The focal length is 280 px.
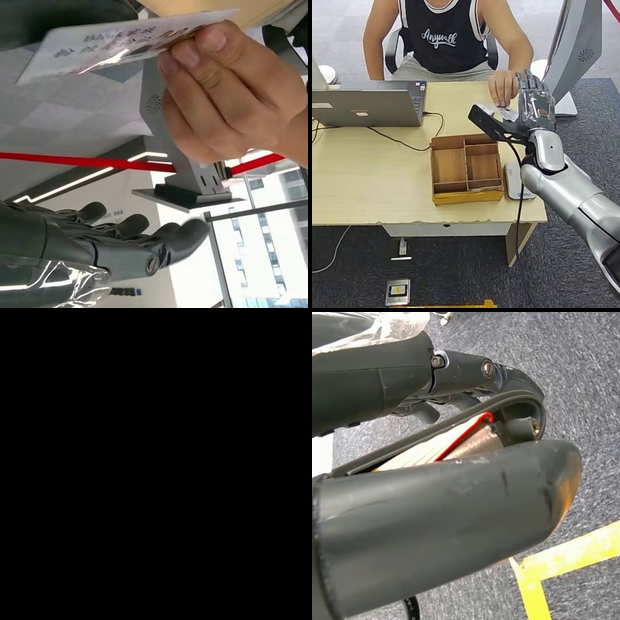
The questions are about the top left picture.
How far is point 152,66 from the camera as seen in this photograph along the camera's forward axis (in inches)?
58.35

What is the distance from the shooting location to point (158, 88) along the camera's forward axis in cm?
143.8

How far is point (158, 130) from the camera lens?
141.5 cm

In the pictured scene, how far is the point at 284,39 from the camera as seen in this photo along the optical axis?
82.5 centimetres

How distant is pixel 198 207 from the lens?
111.3 cm
